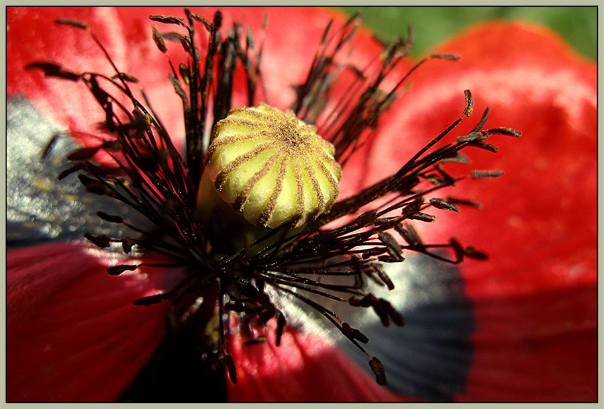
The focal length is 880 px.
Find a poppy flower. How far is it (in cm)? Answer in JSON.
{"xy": [433, 297], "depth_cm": 10.5}
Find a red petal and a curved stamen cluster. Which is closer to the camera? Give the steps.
Red petal: at (516, 205), depth ≈ 10.9 cm
Curved stamen cluster: at (268, 187), depth ≈ 8.1 cm
Depths: 8.1 < 10.9
Answer: curved stamen cluster
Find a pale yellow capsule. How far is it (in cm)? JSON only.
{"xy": [272, 166], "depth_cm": 8.2}
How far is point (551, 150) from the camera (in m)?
0.11
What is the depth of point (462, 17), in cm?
12.8
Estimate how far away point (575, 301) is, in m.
0.10
